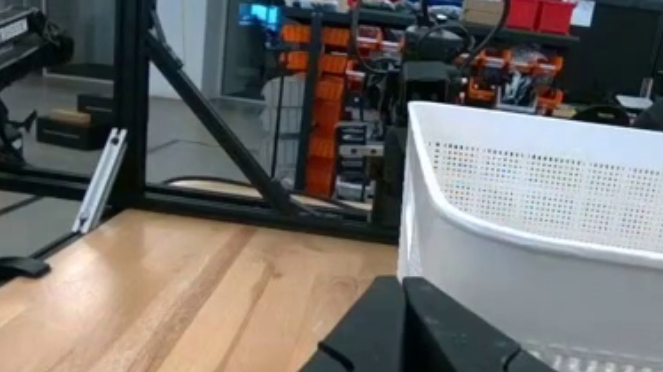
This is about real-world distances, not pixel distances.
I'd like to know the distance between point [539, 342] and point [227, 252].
22.6 in
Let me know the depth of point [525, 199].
15.6 in
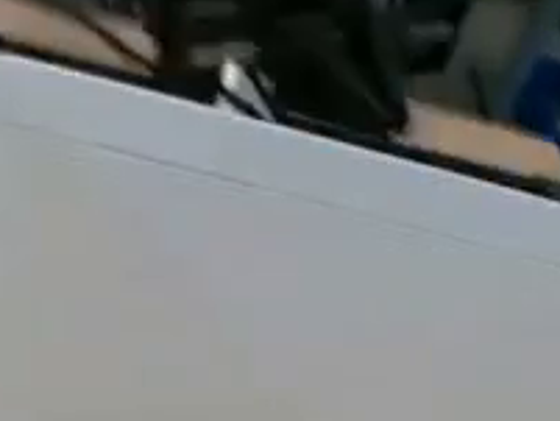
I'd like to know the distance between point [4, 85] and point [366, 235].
6.1 in
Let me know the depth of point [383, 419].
17.0 in
